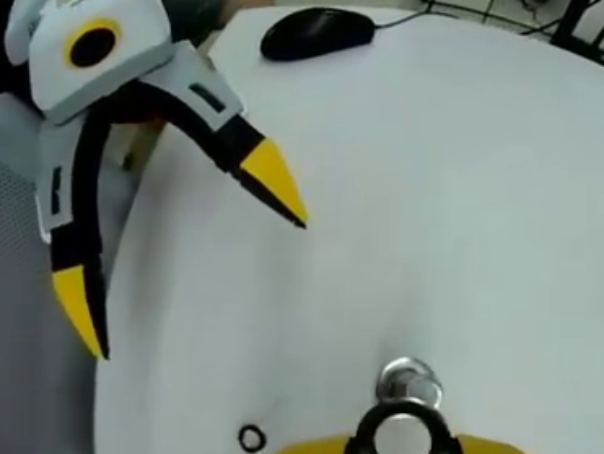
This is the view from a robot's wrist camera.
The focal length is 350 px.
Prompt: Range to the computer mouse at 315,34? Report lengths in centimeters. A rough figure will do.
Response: The computer mouse at 315,34 sits about 30 cm away.

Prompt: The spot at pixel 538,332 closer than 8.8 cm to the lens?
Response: no

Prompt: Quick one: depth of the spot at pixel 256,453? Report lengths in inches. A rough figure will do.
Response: Approximately 7 in.

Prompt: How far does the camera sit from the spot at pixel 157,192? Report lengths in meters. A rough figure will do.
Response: Approximately 0.28 m.

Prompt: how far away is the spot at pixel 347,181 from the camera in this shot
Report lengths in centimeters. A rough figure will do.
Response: Maybe 25 cm.

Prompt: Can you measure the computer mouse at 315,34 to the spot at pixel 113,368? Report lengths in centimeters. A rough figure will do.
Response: Looks like 33 cm.

